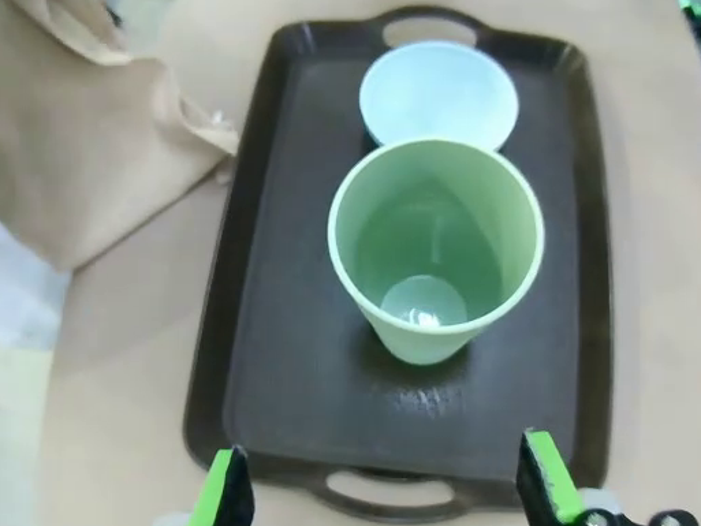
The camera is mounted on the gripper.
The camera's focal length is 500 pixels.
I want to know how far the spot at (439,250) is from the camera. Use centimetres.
Roughly 31.2 centimetres from the viewpoint.
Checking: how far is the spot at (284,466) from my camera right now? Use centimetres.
The spot at (284,466) sits about 31.6 centimetres away.
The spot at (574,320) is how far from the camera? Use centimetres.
33.7 centimetres from the camera.
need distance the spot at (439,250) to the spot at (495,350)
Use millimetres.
It's about 86 millimetres.
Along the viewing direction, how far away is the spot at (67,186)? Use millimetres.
About 340 millimetres from the camera.
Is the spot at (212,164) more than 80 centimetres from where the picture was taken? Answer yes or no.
no
